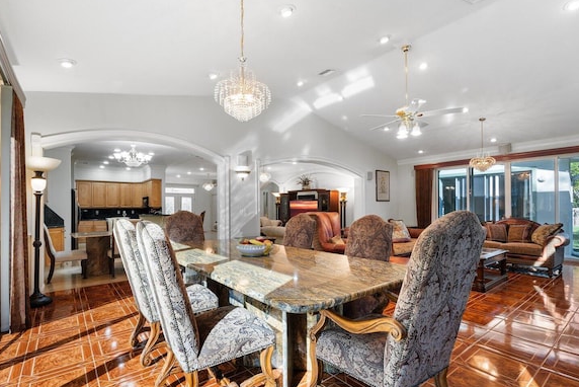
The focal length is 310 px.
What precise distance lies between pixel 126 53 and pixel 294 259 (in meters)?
2.67

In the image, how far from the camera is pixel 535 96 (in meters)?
4.97

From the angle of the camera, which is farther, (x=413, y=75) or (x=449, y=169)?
(x=449, y=169)

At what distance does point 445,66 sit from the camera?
179 inches

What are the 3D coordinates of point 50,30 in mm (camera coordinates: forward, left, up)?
(2508, 1959, 1326)

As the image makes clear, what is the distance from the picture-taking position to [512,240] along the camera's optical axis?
589cm

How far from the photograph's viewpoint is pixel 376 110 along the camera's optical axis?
6.13 metres

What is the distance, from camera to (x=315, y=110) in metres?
6.58

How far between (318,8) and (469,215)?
2574 millimetres

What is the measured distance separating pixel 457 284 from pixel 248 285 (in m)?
1.02

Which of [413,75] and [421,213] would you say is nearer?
[413,75]

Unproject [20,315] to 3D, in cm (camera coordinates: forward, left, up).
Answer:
(271, 245, -111)

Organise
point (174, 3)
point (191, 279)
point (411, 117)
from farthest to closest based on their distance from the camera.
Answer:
point (411, 117) → point (191, 279) → point (174, 3)

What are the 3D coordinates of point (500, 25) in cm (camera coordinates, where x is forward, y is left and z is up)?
(369, -247, 196)

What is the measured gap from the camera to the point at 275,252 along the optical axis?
9.27 ft

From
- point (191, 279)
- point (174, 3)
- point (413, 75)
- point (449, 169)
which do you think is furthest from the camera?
point (449, 169)

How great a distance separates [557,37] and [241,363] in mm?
4956

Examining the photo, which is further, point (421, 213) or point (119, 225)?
point (421, 213)

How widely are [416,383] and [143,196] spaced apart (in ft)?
34.0

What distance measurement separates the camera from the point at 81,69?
130 inches

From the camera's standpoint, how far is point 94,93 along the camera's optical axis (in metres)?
4.17

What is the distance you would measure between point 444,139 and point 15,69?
7471 millimetres

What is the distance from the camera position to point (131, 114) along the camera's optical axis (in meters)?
4.47
